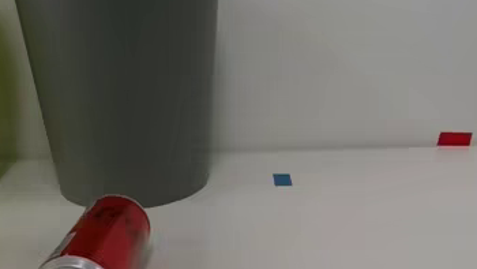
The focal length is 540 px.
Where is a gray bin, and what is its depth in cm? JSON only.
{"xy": [116, 75], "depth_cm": 46.4}
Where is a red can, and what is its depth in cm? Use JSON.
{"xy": [97, 261], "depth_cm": 31.9}
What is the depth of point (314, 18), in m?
0.641
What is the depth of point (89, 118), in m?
0.480
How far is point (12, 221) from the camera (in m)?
0.491
